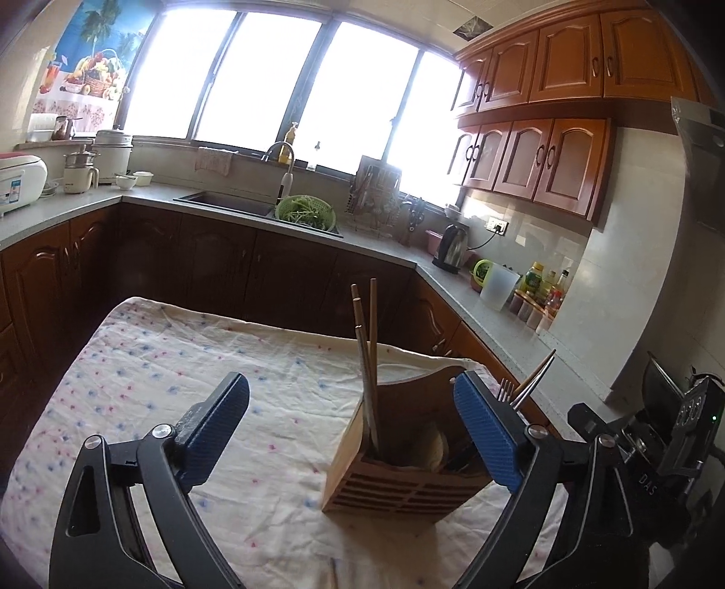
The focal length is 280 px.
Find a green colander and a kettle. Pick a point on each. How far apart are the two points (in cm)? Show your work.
Green colander: at (303, 209), depth ≈ 136.2 cm
Kettle: at (449, 258), depth ≈ 132.4 cm
Difference across the image ≈ 77.4 cm
Depth difference = 136.2 - 132.4 = 3.8 cm
Distance = √(difference across the image² + depth difference²) = √(77.4² + 3.8²) = 77.5 cm
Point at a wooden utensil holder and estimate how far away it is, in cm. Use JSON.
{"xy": [363, 485], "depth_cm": 20.5}
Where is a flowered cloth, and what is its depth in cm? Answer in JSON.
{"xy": [154, 359], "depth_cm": 33.6}
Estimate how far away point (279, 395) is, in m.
0.373
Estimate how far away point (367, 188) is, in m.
1.439
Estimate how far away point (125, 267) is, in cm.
103.6
